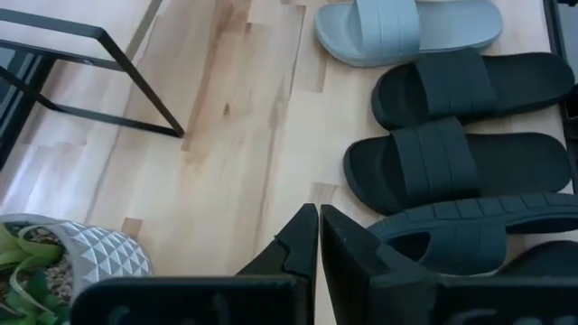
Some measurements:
**Question:** Camera's view: is rightward or leftward the way to push the light grey slide located at (376, 32) so it ends up touching the potted plant? Return JSON.
**Answer:** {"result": "leftward"}

**Question:** Which side of the potted plant needs a block so the black slide located at (468, 86) can't slide sideways into it, right or left, from the camera's view? Return JSON.
**Answer:** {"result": "right"}

**Question:** If the image were rotated 180 degrees in its own plane, which side of the black slide located at (468, 86) would the light grey slide located at (376, 32) be on, left or right? Return JSON.
**Answer:** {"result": "right"}

**Question:** First claim: the potted plant is not nearer the camera than the light grey slide located at (376, 32). Second claim: the light grey slide located at (376, 32) is not nearer the camera than the potted plant. Which is accurate, the second claim or the first claim? Return JSON.
**Answer:** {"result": "the second claim"}

**Question:** If depth is the z coordinate along the optical axis, pointing away from the lens, is the depth of the potted plant lower than that of the light grey slide located at (376, 32)? Return JSON.
**Answer:** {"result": "yes"}

